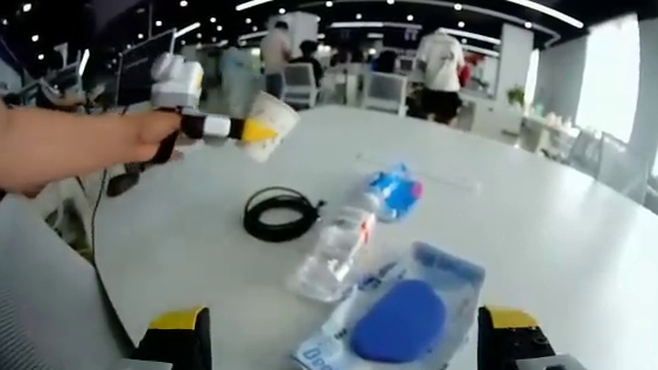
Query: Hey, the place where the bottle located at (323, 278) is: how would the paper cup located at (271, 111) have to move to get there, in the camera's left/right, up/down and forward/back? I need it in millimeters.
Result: Right: 75 mm; down: 200 mm; back: 59 mm
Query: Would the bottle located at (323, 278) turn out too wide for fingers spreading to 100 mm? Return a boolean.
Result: False
